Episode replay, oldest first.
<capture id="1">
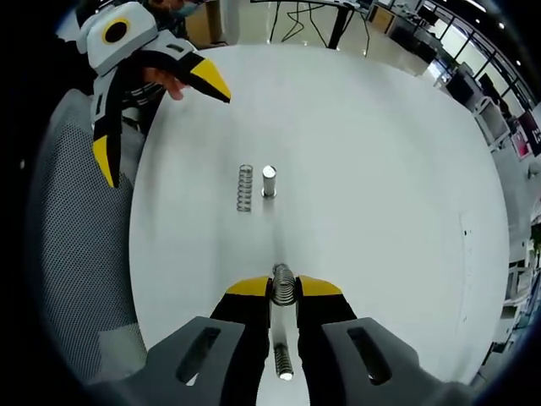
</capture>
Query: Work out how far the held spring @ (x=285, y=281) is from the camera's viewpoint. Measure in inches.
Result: The distance between the lens and the held spring @ (x=285, y=281) is 4.4 in.
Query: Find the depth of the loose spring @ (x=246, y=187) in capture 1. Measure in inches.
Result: The loose spring @ (x=246, y=187) in capture 1 appears at a camera distance of 8.1 in.
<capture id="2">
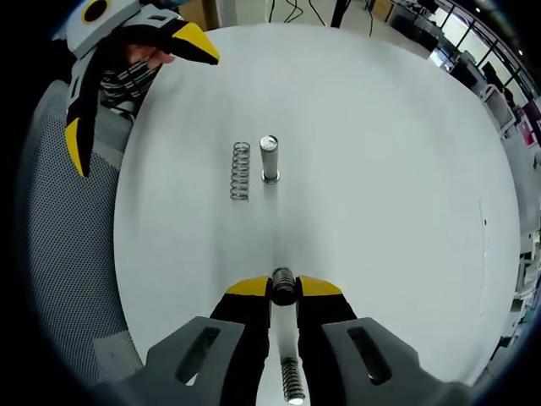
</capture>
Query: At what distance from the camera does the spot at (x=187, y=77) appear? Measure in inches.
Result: From the viewpoint of this photo, the spot at (x=187, y=77) is 8.0 in away.
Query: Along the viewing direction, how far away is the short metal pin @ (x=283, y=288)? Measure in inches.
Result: The range from the camera to the short metal pin @ (x=283, y=288) is 3.9 in.
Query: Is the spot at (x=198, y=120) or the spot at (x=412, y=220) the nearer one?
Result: Of the two, the spot at (x=198, y=120) and the spot at (x=412, y=220), the one nearest the camera is the spot at (x=412, y=220).
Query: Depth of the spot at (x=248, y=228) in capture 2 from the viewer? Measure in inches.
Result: The distance between the lens and the spot at (x=248, y=228) in capture 2 is 6.0 in.
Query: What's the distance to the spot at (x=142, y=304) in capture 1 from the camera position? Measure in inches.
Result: The depth of the spot at (x=142, y=304) in capture 1 is 6.0 in.
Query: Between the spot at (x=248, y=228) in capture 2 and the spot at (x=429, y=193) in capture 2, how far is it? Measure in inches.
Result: Between the spot at (x=429, y=193) in capture 2 and the spot at (x=248, y=228) in capture 2, the distance is 8.7 in.
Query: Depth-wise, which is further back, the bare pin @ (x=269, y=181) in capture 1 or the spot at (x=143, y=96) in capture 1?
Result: Depth comparison of the bare pin @ (x=269, y=181) in capture 1 and the spot at (x=143, y=96) in capture 1: the farther is the spot at (x=143, y=96) in capture 1.
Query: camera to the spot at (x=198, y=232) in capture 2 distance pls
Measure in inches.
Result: From where the picture was taken, the spot at (x=198, y=232) in capture 2 is about 5.9 in away.
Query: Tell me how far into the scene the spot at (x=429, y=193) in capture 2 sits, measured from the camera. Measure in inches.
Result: The estimated depth of the spot at (x=429, y=193) in capture 2 from the camera is 6.5 in.
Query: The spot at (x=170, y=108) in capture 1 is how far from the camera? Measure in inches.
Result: The estimated depth of the spot at (x=170, y=108) in capture 1 from the camera is 9.5 in.
